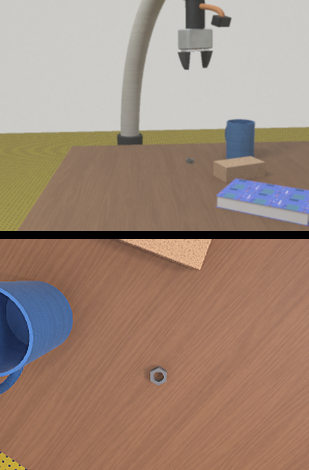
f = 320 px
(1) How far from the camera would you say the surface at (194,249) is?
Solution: The depth is 31.2 centimetres.
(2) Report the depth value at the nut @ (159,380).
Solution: Roughly 38.0 centimetres.
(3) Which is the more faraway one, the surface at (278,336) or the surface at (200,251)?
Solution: Farther: the surface at (278,336)
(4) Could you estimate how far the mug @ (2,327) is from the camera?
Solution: About 36.3 centimetres.
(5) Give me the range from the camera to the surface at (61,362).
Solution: It's about 38.8 centimetres away.
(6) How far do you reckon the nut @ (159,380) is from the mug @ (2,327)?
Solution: Looks like 18.7 centimetres.
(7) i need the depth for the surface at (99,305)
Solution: 36.9 centimetres, roughly.
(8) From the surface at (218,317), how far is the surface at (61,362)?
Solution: 19.4 centimetres or so.
